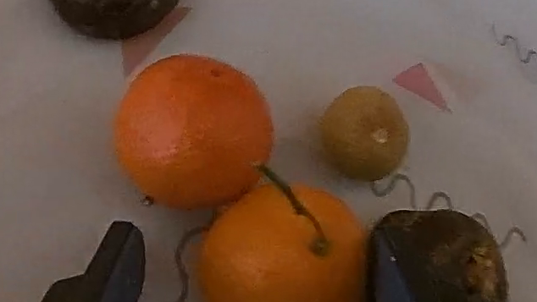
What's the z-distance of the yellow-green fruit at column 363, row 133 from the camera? The camera is 0.147 meters from the yellow-green fruit at column 363, row 133.
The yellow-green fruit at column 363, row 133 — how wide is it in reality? Something like 0.028 meters.
